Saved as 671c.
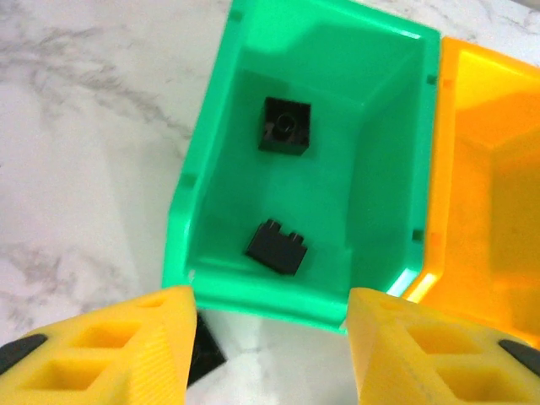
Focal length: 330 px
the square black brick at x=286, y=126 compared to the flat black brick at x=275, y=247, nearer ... the flat black brick
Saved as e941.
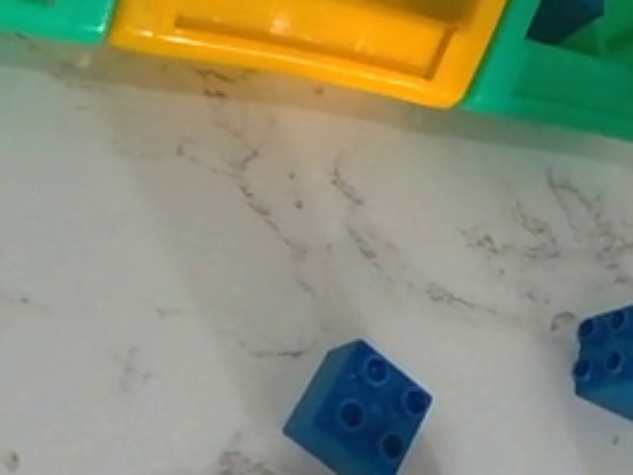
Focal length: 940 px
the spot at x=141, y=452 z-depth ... 26.4 cm
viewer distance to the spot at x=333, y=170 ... 32.1 cm
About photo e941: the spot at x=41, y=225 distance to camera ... 26.9 cm
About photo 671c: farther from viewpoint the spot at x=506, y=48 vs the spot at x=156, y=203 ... the spot at x=506, y=48
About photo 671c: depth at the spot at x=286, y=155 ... 23.8 cm
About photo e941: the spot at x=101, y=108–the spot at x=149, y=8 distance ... 4.2 cm
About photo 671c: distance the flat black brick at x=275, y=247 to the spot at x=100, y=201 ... 11.6 cm
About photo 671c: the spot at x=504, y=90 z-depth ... 21.4 cm
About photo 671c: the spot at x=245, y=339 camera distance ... 21.1 cm
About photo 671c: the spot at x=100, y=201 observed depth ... 21.0 cm
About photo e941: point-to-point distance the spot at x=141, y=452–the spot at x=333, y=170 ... 11.2 cm
